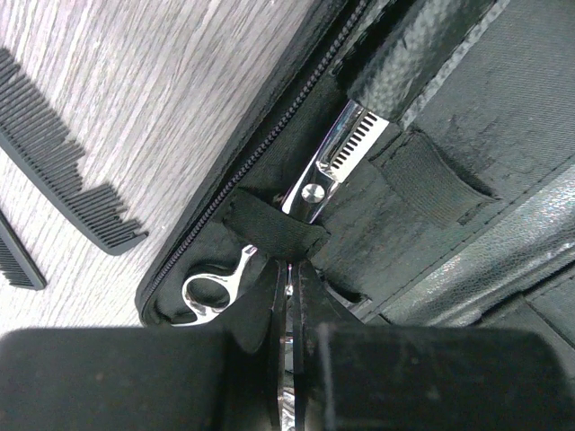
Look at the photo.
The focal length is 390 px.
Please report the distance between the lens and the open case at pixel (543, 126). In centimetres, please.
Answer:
About 11.3 cm from the camera.
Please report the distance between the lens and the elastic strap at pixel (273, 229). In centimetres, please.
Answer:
About 14.1 cm from the camera.
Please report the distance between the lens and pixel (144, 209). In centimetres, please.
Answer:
About 17.5 cm from the camera.
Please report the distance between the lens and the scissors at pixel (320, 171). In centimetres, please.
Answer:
About 12.7 cm from the camera.
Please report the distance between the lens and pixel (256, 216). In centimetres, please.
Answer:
About 14.0 cm from the camera.
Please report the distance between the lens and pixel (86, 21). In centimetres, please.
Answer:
About 13.4 cm from the camera.
